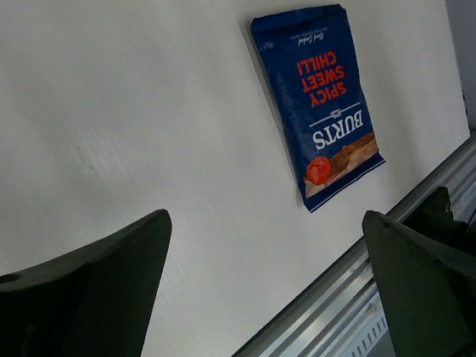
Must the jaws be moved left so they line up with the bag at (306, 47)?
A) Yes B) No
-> B
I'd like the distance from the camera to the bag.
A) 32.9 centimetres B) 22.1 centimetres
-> A
